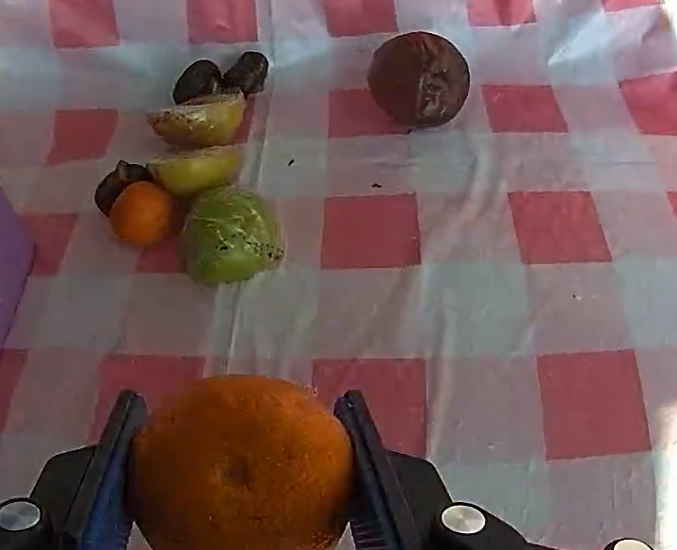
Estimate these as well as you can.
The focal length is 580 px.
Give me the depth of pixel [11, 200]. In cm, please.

38.6 centimetres

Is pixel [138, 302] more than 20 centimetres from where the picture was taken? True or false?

true

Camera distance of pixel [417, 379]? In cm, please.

27.8 centimetres

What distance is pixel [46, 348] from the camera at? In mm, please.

303 millimetres

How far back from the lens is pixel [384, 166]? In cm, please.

36.4 centimetres

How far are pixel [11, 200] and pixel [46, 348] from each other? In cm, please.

15.2 centimetres

